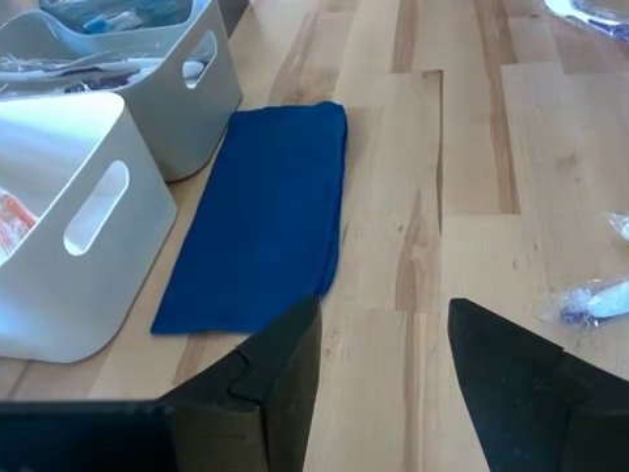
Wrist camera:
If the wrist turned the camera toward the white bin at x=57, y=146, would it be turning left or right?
left

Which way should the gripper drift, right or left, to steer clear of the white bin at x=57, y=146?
right

